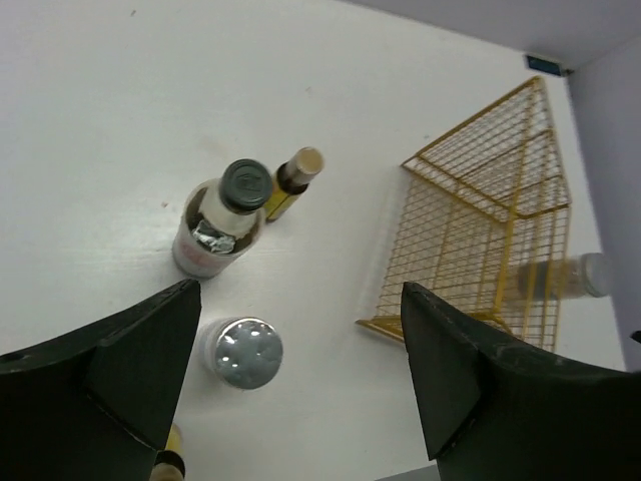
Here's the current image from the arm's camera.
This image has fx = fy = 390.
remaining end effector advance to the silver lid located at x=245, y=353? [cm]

It's 5.0 centimetres.

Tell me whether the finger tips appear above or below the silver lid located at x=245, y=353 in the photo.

The finger tips appear above the silver lid located at x=245, y=353 in the photo.

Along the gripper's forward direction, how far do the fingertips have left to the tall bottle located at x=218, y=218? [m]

Still 0.111 metres.

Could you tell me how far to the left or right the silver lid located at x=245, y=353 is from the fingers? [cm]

4.9 centimetres left or so.

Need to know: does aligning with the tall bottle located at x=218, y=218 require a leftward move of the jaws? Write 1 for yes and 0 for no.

1

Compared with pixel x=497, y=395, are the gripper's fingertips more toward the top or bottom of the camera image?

The gripper's fingertips are nearer the top of the camera image than pixel x=497, y=395.

